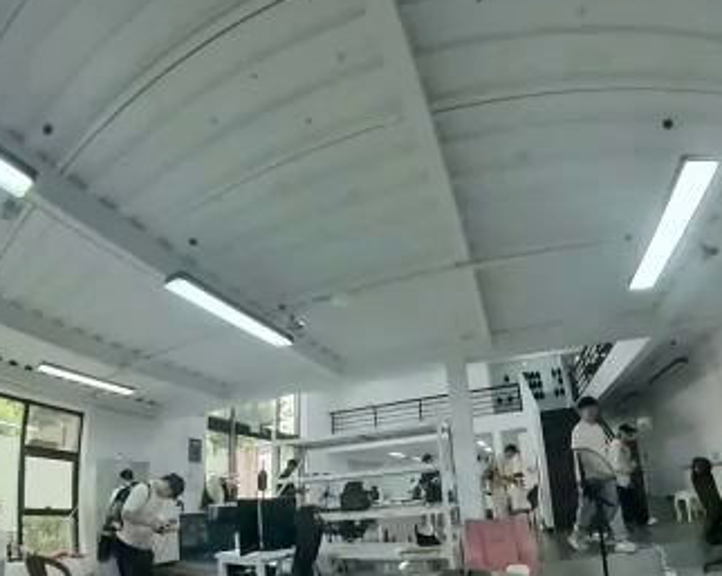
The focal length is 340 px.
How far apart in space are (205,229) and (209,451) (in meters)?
4.360

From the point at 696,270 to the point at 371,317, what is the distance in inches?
124.53

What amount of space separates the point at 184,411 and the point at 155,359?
4.523ft

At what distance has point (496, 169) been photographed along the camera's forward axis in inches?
75.91

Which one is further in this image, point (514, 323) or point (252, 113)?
point (514, 323)

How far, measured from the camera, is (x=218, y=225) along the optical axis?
2.400m

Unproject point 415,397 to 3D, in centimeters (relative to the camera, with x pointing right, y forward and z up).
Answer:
(83.6, 522.6, -173.3)

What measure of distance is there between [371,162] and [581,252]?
172.8 cm

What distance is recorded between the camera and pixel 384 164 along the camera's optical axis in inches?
78.42

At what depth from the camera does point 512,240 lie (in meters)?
2.408

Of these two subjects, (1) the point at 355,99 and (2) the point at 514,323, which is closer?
(1) the point at 355,99

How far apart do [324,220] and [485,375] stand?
4.129m

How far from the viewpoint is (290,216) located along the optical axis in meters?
2.352

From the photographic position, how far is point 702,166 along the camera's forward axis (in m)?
1.152

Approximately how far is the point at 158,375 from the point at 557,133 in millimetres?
4723

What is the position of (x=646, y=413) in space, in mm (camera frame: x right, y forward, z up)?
(5088, 4402, -1973)

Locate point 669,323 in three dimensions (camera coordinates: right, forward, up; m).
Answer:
(3.340, 2.813, -0.154)

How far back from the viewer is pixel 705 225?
1854 mm

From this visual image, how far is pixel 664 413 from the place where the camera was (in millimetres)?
3980

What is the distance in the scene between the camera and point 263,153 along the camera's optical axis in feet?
6.423

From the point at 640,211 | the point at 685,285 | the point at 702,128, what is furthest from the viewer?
the point at 685,285

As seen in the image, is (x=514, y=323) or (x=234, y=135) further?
(x=514, y=323)

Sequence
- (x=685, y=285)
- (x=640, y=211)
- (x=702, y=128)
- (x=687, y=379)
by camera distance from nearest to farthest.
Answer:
(x=702, y=128) → (x=640, y=211) → (x=685, y=285) → (x=687, y=379)
